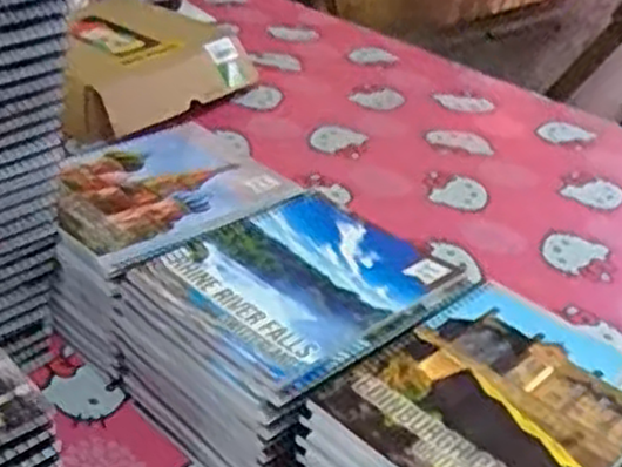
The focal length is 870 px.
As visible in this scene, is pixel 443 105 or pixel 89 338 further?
pixel 443 105

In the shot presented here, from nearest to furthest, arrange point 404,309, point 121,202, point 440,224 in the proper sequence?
point 404,309
point 121,202
point 440,224

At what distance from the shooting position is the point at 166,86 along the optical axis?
103.6 cm

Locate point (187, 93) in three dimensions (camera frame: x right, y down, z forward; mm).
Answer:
(-149, -167, 1054)

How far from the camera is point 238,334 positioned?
0.552 metres

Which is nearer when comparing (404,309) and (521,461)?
(521,461)

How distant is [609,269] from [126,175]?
1.635 feet

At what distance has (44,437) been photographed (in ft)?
1.356

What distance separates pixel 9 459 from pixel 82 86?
0.644 meters

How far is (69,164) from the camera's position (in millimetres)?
710

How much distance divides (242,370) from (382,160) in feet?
1.885

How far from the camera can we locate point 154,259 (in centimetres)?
60.9

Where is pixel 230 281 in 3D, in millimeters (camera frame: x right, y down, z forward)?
(-56, 33, 601)

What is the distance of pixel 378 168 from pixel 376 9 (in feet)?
3.879

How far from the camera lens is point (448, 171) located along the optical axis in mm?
1055

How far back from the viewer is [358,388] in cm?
52.4

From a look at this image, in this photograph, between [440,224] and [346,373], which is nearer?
[346,373]

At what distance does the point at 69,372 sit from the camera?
0.674m

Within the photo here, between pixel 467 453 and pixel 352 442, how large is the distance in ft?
0.209

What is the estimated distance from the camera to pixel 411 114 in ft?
3.922

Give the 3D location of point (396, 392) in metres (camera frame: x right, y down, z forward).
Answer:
(0.051, 0.096, 0.528)

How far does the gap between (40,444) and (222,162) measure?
38.0 centimetres

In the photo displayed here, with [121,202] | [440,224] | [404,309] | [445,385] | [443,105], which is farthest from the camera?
[443,105]
